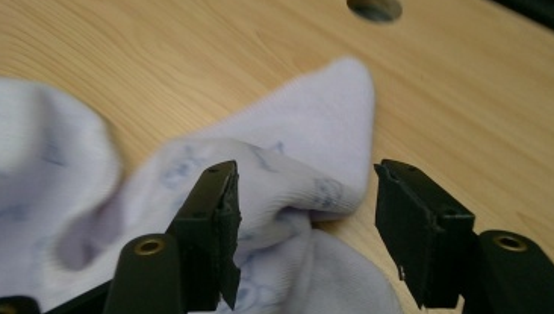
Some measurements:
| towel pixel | (x=301, y=132) |
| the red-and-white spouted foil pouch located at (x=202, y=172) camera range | Not in this picture |
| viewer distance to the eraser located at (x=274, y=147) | No eraser in view |
